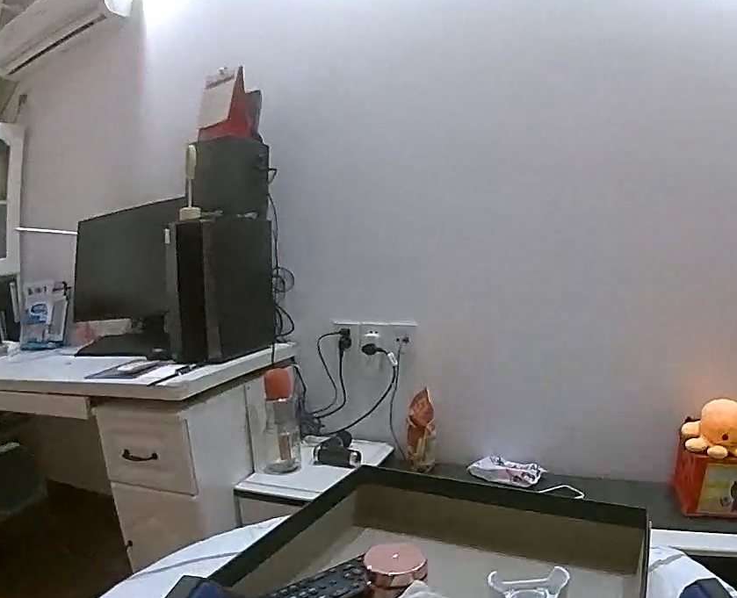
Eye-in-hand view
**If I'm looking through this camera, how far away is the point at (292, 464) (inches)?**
52.6 in

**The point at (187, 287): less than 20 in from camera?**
no

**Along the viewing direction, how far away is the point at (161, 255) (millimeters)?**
1565 mm

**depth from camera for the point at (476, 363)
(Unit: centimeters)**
141.2 cm

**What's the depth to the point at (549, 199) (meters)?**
1.325 m

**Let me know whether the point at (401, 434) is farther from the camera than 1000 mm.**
yes

